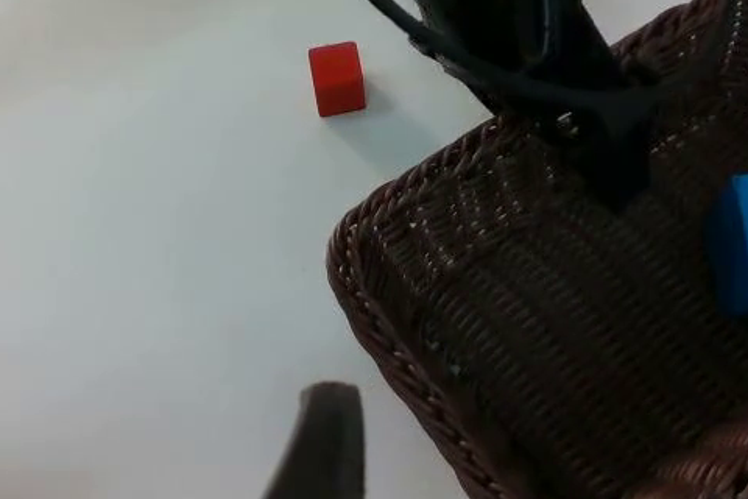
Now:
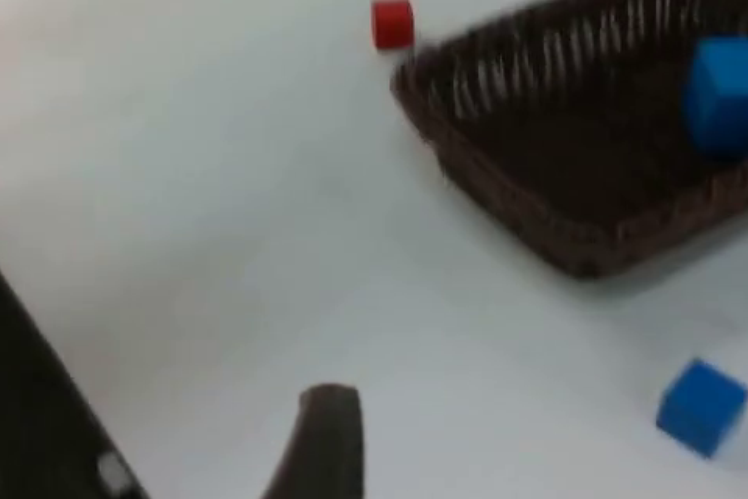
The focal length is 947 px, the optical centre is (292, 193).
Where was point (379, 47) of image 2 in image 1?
[322, 114]
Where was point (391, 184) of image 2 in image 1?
[338, 354]
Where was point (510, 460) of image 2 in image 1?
out of view
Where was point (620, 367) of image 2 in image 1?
out of view
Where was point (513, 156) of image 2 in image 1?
[489, 318]
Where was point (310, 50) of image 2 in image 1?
[235, 115]
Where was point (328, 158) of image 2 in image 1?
[258, 308]
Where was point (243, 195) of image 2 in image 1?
[154, 374]
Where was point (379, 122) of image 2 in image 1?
[322, 243]
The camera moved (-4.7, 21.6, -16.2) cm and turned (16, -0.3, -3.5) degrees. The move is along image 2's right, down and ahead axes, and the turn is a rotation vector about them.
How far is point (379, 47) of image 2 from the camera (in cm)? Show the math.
In image 1: (322, 114)
Lens distortion: small
With the camera's turn undone = (322, 114) rotated by (-16, 0.3, 3.5) degrees = (324, 383)
Shift in y = 383 - 47 = 336 px
Pixels from centre = 383 - 193 = 190 px
Depth = (focal length * move down - pixels from centre * move ahead) / shift = (947 * 21.6 - 190 * (-16.2)) / 336 = (20455.2 - (-3078)) / 336 = 23533.2 / 336 = 70.0 cm
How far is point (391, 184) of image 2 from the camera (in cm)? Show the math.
In image 1: (338, 354)
Lens distortion: small
With the camera's turn undone = (338, 354) rotated by (-16, 0.3, 3.5) degrees = (328, 651)
Shift in y = 651 - 184 = 467 px
Pixels from centre = 651 - 193 = 458 px
Depth = (focal length * move down - pixels from centre * move ahead) / shift = (947 * 21.6 - 458 * (-16.2)) / 467 = (20455.2 - (-7419.6)) / 467 = 27874.8 / 467 = 59.7 cm
